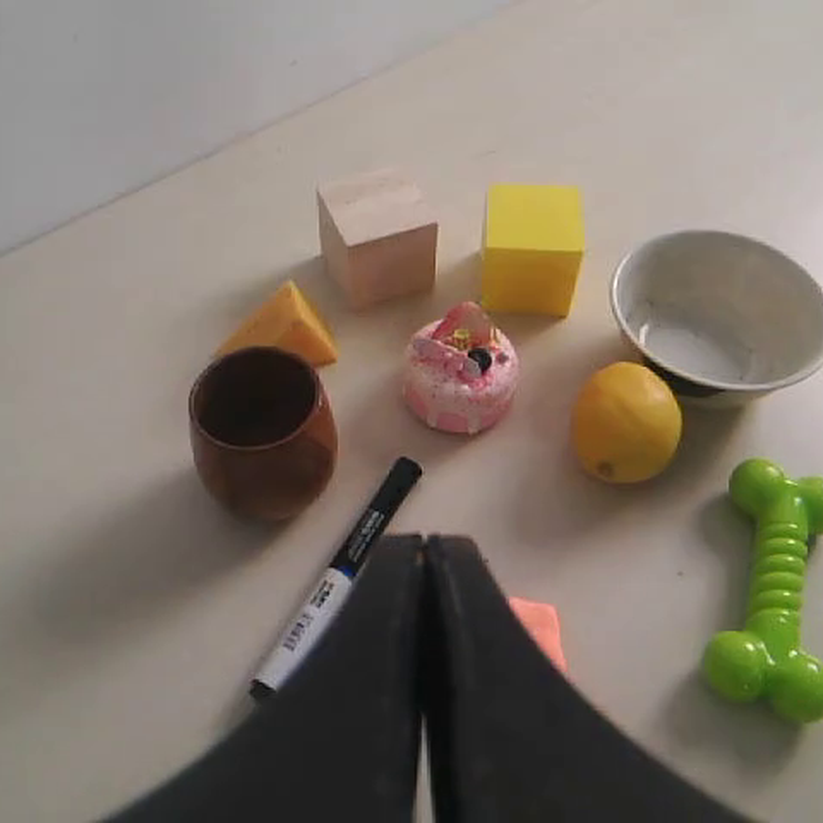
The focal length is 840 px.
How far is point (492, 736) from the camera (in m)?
0.070
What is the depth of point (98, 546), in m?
0.452
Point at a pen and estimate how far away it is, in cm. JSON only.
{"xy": [283, 652], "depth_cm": 40.6}
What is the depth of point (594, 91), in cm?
72.4
